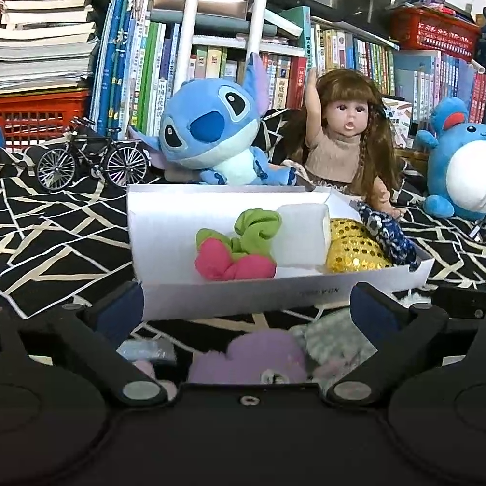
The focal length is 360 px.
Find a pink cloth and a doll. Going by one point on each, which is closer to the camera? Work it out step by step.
Pink cloth: at (215, 264), depth ≈ 29.3 cm
Doll: at (341, 137), depth ≈ 55.9 cm
Compare the depths: 29.3 < 55.9
Closer: pink cloth
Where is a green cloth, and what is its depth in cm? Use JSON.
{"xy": [257, 227], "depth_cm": 32.4}
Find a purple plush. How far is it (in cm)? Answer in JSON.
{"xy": [260, 357], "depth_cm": 19.8}
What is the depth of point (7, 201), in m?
0.42
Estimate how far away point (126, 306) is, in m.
0.11
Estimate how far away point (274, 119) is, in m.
0.62
